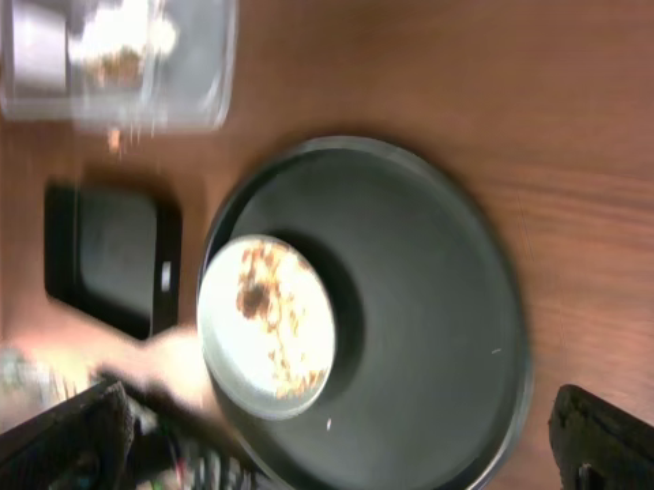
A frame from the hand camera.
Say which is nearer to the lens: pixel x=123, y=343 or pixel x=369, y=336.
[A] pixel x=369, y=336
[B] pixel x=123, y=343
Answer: [A]
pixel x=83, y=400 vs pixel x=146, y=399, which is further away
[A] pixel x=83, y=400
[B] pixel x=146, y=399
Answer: [B]
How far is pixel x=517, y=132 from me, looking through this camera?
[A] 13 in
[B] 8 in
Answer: [A]
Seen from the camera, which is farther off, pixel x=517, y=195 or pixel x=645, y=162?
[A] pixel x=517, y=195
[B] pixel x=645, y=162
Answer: [A]
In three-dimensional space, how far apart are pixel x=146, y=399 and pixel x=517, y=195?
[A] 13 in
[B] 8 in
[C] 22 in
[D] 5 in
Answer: [C]
